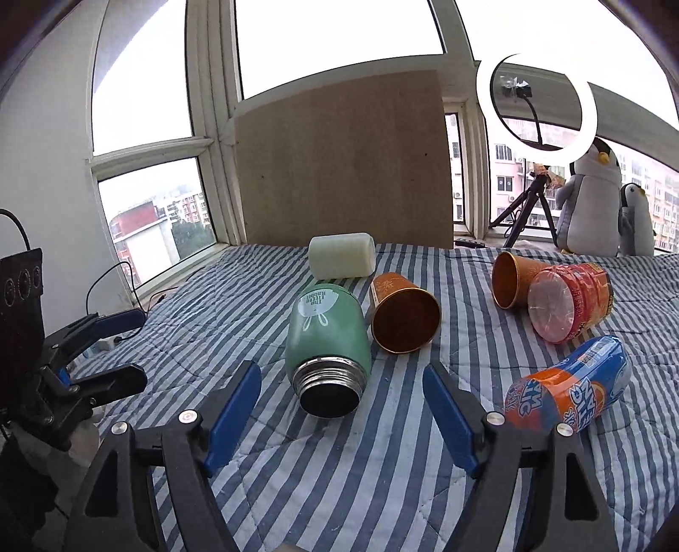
**Question:** Would you say the wooden board at pixel column 344, row 161 is behind the striped quilt at pixel column 382, row 467, depth-wise, from the camera's view?
**Answer:** Yes.

**Question:** Would you say the cream cylinder at pixel column 342, row 255 is behind point column 372, row 294, depth-wise, from the camera's view?
**Answer:** Yes.

**Question:** Would you say point column 288, row 232 is behind point column 215, row 344, depth-wise, from the camera's view?
**Answer:** Yes.

